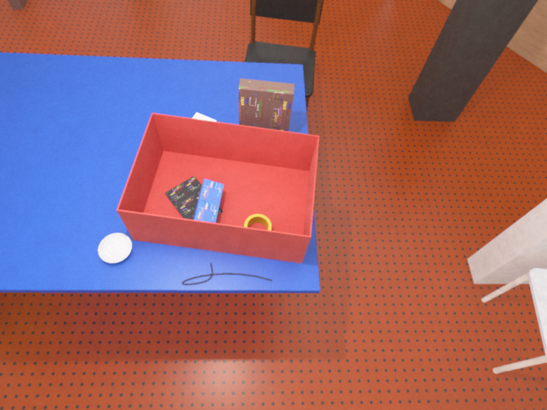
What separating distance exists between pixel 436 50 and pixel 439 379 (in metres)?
2.00

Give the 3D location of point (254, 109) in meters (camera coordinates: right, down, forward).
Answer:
(-0.073, -0.358, 1.498)

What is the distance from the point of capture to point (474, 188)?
8.784ft

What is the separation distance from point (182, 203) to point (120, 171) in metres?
0.29

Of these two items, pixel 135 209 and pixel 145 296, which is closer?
pixel 135 209

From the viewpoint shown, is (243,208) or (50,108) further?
(50,108)

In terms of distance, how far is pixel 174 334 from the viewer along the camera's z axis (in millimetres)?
2094

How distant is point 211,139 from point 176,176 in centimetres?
20.5

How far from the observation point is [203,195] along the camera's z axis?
1416 mm

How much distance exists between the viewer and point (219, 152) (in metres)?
1.57

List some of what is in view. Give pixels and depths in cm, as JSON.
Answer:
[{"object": "box", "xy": [265, 104], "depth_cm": 146.8}, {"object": "bowl", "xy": [115, 248], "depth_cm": 138.8}]

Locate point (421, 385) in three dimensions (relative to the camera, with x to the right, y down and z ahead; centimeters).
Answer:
(76.1, 92.6, 205.1)

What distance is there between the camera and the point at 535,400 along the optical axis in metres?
2.05

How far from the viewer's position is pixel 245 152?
154.8cm

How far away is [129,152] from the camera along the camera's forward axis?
1.59 m

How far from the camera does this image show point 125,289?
4.344 feet

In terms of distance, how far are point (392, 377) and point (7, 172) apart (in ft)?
6.53
